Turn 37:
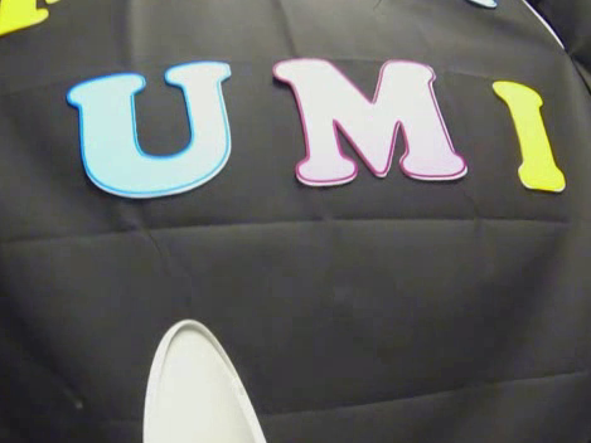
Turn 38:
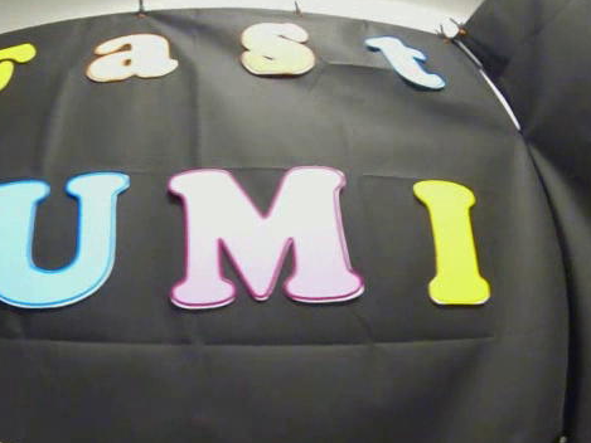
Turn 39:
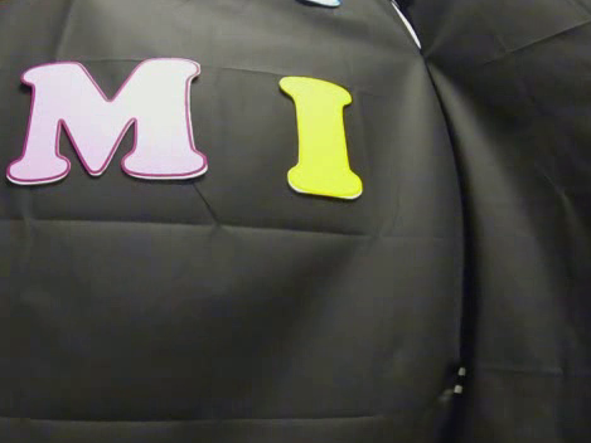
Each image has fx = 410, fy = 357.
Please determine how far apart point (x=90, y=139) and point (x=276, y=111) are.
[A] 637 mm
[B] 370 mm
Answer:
[B]
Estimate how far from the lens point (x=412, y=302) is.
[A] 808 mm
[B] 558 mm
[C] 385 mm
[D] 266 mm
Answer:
[A]
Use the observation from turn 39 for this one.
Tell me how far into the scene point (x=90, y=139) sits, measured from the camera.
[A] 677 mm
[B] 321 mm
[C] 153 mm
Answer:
[A]
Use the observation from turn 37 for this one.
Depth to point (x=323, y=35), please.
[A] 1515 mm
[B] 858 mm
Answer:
[B]
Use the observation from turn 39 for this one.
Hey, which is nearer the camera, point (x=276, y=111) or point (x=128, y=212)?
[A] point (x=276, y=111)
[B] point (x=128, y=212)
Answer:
[B]
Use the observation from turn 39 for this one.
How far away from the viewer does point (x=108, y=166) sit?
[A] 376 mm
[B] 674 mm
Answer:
[B]
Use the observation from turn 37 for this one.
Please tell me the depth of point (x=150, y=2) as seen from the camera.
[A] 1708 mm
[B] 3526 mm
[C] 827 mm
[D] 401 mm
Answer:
[C]
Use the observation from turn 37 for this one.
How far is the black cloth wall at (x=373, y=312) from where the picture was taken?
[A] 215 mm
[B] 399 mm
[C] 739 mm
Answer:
[C]
